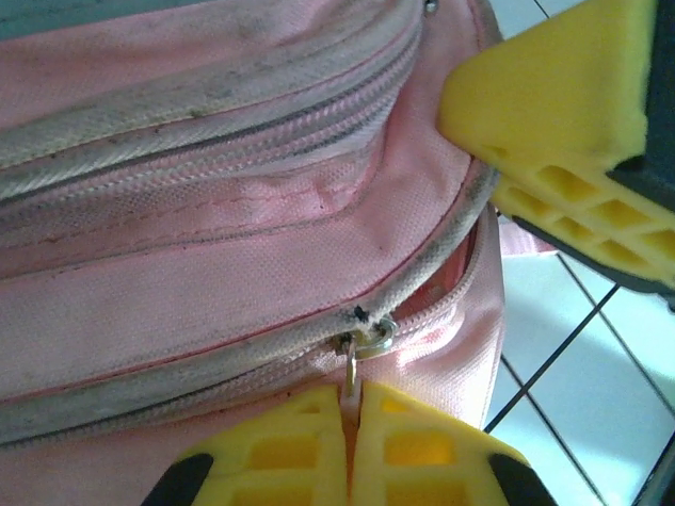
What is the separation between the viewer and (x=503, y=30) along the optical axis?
0.393 metres

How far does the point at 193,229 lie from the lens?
0.090 m

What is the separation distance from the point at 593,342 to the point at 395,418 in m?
0.287

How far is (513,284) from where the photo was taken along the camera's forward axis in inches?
11.54

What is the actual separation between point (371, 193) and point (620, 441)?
293mm

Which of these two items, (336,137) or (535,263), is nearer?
(336,137)

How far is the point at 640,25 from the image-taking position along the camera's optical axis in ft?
0.228

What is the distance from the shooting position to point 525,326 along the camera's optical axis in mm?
284

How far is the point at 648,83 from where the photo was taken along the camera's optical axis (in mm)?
68

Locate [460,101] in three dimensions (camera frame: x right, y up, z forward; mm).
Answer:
(27, 33, 92)

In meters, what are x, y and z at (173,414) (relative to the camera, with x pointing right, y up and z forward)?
(-0.034, -0.033, 0.086)

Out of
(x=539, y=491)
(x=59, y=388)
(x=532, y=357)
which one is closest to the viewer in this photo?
(x=539, y=491)

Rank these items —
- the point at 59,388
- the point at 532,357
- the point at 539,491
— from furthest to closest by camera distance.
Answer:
the point at 532,357 > the point at 59,388 > the point at 539,491

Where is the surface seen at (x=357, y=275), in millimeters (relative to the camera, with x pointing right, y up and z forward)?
(4, -5, 89)

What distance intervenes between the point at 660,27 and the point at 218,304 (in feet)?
0.301

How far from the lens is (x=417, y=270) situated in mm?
88

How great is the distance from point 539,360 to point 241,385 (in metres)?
0.250

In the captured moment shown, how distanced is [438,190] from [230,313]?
52mm

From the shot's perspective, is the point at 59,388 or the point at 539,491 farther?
the point at 59,388

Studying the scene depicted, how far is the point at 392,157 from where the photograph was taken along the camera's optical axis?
100mm

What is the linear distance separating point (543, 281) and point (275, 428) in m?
0.282

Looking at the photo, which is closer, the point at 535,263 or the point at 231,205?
the point at 231,205

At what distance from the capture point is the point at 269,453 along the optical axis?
7.2 cm
